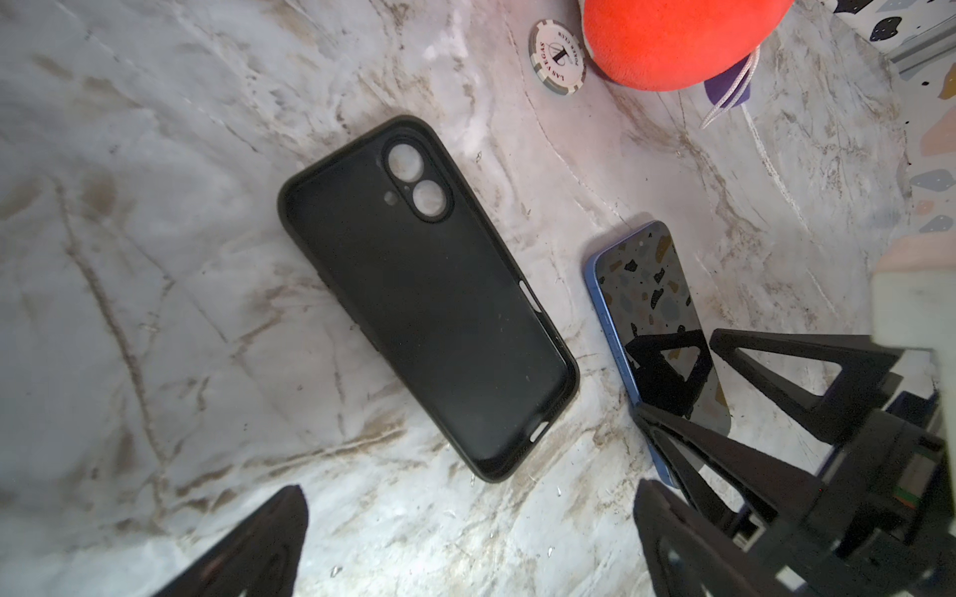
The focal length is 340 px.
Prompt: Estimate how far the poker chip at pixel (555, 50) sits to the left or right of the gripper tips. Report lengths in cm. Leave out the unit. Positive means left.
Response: -5.2

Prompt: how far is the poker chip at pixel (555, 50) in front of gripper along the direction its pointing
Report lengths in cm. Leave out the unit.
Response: 17.6

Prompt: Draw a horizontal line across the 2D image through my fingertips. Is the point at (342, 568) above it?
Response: no

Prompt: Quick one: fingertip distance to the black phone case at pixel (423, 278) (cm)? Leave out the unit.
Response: 9.1

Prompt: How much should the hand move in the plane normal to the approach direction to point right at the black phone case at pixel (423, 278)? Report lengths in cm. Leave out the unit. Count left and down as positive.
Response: (2.0, -3.2)

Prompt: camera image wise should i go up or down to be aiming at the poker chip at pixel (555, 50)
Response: up

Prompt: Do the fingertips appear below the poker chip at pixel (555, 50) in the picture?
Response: yes

